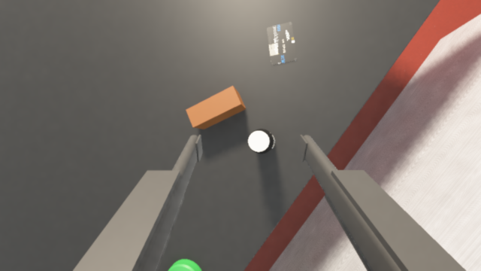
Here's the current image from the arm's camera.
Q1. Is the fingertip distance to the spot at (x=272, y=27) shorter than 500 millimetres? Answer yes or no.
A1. Yes

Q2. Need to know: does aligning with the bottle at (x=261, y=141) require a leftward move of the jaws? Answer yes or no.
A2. No

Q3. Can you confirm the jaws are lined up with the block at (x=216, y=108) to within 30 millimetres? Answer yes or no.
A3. No

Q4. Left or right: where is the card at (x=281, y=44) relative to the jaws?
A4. Right

